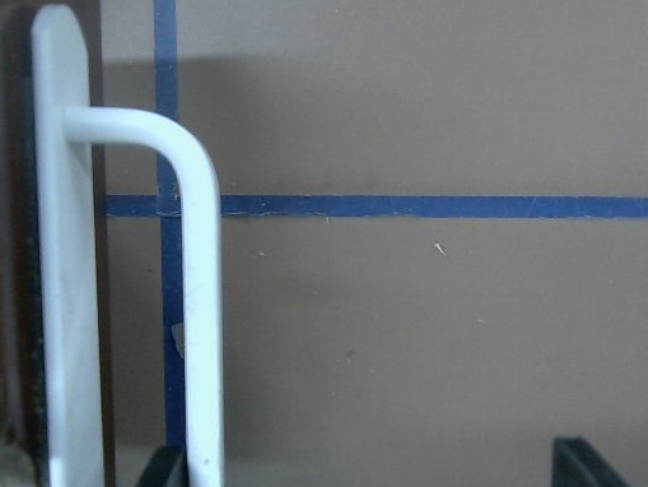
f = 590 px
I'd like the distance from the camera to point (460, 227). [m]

~0.265 m

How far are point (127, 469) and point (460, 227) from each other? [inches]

~7.6 in

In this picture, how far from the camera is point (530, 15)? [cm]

~25.5 cm

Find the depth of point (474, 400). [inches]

~10.8 in

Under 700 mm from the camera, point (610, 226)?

Yes

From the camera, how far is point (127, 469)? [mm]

~280 mm

